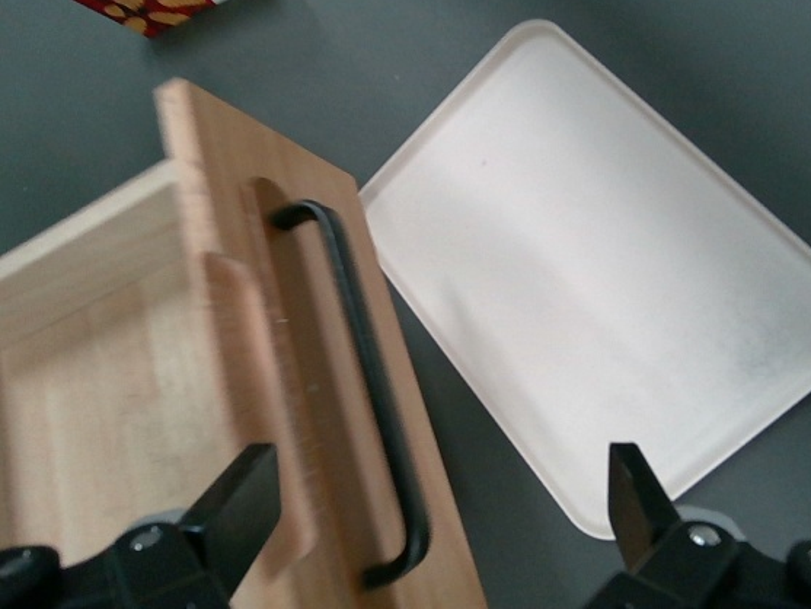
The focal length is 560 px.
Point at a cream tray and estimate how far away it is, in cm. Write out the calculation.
Pixel: (626, 303)
Edges: (458, 85), (745, 443)
Size in pixels = √((745 − 458)² + (443 − 85)²) = 459 px
Actual size ≈ 38.1 cm
Distance = focal length × actual size / size in pixels = 560 × 38.1 / 459 = 46.5 cm
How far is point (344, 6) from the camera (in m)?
0.59
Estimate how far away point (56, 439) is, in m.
0.36
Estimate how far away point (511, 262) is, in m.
0.49
